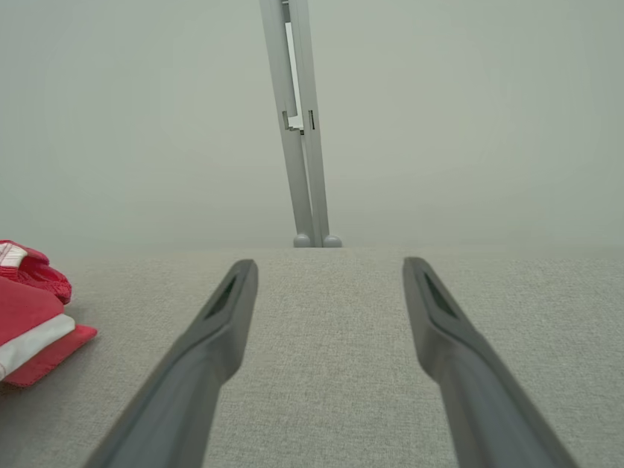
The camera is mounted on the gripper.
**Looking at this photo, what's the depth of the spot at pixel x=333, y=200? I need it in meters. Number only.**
0.765

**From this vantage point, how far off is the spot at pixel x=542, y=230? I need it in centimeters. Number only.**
70.3

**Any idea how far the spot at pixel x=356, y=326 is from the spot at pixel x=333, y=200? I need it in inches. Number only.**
18.1

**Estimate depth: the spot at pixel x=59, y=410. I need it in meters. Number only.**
0.283

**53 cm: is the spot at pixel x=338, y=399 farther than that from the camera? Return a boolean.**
false

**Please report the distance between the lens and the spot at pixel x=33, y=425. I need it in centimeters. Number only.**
27.5

